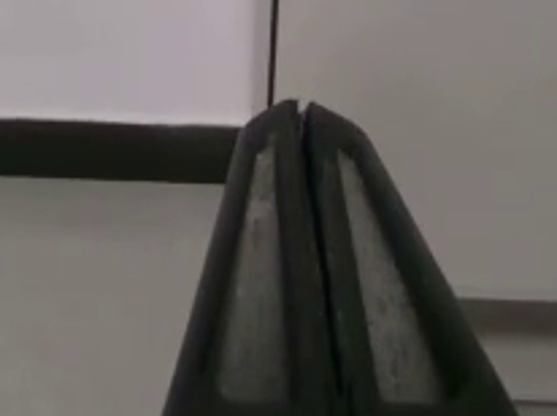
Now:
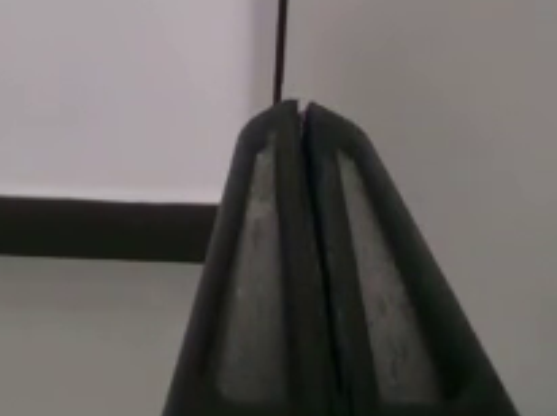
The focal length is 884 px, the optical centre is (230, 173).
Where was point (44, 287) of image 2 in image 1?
[69, 202]
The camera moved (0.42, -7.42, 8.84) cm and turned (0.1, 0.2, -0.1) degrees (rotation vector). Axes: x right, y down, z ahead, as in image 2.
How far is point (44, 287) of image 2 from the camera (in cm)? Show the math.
Match in image 1: (69, 202)
Lens distortion: small
With the camera's turn undone = (69, 202) rotated by (-0.1, -0.2, 0.1) degrees = (66, 203)
Shift in y = 203 - 287 = -84 px
Pixels from centre = 203 - 173 = 30 px
Depth = (focal length · move down - pixels from centre · move ahead) / shift = (884 · (-7.42) - 30 · 8.84) / (-84) = (-6559.28 - 265.2) / (-84) = -6824.48 / (-84) = 81.2 cm
